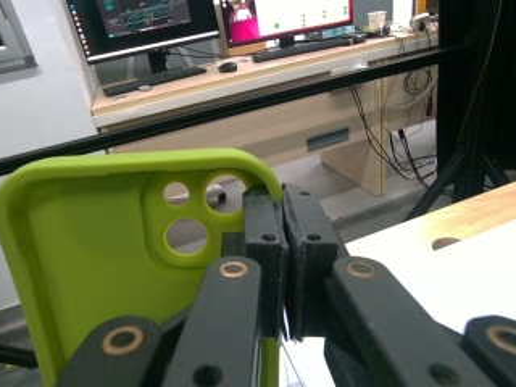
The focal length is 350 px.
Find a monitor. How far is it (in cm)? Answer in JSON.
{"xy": [258, 20], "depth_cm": 164.5}
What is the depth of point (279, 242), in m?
0.080
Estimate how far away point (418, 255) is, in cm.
49.1
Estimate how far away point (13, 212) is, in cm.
10.0
